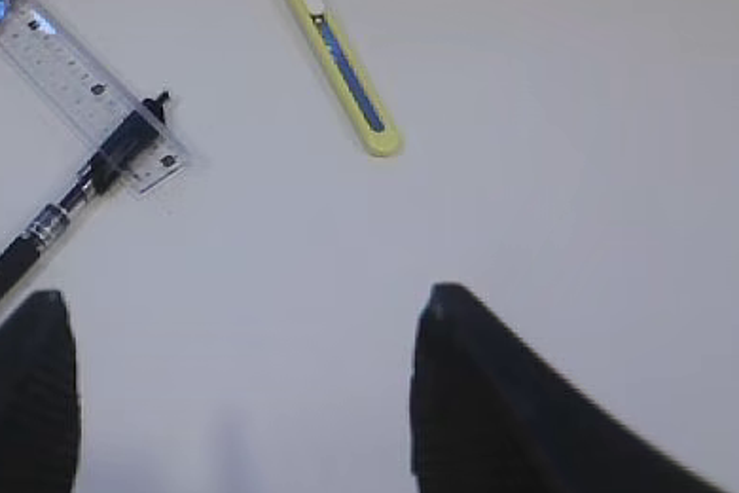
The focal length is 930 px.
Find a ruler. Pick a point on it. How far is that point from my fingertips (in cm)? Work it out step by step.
Where the fingertips would meet: at (240, 315), depth ≈ 12.1 cm
Ruler: at (67, 74), depth ≈ 40.9 cm
Ahead = object depth - fingertip depth = 40.9 - 12.1 = 28.8 cm
Right of the fingertips ≈ -7.9 cm
Down from the fingertips ≈ -4.5 cm
Distance = √(ahead² + right² + down²) = √(28.8² + (-7.9)² + (-4.5)²) = 30.2 cm
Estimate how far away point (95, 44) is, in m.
0.44
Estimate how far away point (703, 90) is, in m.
0.43
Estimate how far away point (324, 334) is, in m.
0.35
